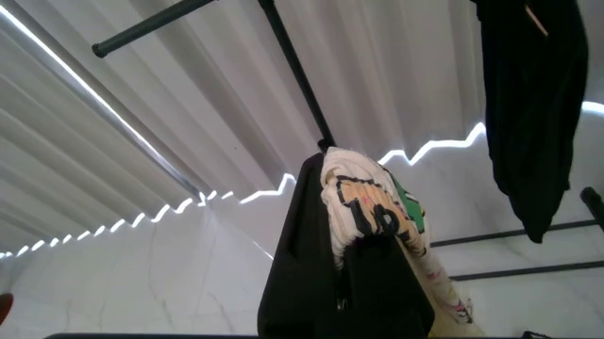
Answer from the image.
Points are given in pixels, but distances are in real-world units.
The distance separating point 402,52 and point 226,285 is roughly 1.30 m.
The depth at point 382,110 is 1.35 m.
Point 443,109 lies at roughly 1.33 m from the camera.
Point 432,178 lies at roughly 1.38 m from the camera.
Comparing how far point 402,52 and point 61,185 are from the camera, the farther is point 61,185.
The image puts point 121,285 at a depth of 1.77 m.
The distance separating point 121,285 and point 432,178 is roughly 1.80 m.
